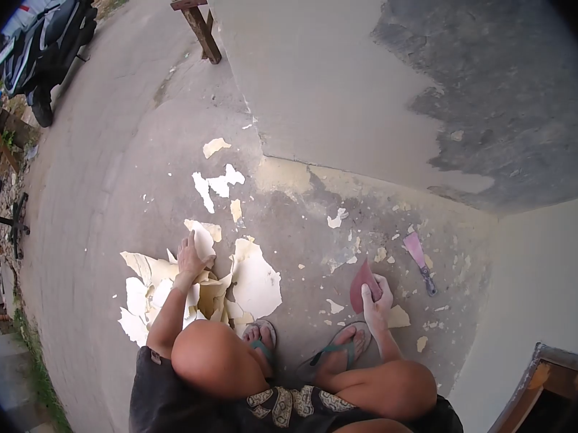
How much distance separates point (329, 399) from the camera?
236mm

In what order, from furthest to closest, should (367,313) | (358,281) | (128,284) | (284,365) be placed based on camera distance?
1. (128,284)
2. (284,365)
3. (358,281)
4. (367,313)

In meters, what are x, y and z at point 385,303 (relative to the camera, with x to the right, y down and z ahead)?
(0.202, 0.181, 0.407)

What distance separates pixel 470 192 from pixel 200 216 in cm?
79.9

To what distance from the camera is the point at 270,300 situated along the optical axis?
1.916 feet

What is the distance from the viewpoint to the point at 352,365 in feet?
1.64

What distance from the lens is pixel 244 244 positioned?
61.8cm

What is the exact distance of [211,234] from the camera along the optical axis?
63.2cm

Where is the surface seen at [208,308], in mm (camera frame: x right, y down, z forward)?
(-229, 262, 567)

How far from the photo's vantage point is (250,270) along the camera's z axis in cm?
60.5

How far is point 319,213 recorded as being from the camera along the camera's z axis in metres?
0.61

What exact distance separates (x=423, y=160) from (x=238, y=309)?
24.15 inches

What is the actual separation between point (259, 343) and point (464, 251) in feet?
2.21

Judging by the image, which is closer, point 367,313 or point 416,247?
point 367,313

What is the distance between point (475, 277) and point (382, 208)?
1.356 feet

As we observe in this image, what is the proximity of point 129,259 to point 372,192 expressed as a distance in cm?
83.4

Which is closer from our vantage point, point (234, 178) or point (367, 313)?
point (367, 313)

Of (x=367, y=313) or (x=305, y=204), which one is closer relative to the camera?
(x=367, y=313)

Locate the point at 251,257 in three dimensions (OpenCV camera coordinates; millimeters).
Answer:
(-104, 114, 607)

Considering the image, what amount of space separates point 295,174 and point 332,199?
5.10 inches

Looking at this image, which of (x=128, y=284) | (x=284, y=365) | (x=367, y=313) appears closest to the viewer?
(x=367, y=313)

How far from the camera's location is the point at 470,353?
0.46 meters

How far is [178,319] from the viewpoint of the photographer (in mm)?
399
